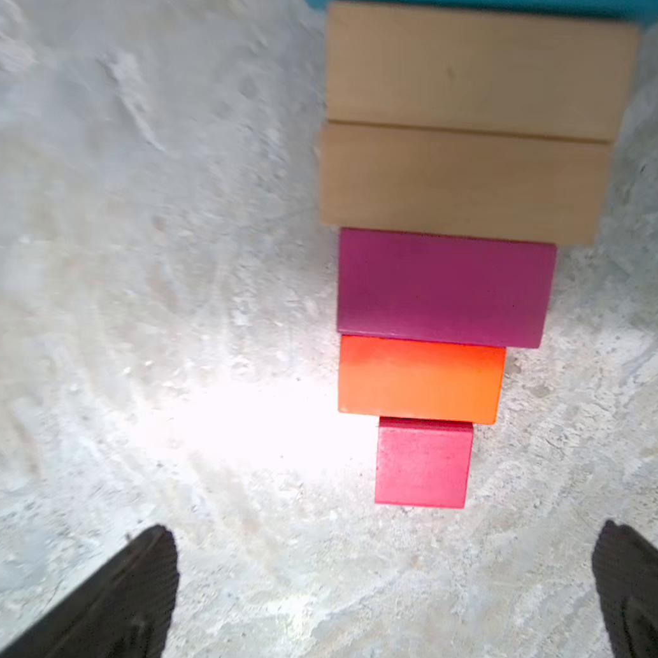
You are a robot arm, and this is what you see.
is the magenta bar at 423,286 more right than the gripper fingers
Yes
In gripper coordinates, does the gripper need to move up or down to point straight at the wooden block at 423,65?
up
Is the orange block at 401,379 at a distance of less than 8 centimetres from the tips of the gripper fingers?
Yes
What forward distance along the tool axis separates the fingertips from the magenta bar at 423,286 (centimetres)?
5.5
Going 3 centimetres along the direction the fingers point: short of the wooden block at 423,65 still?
Yes
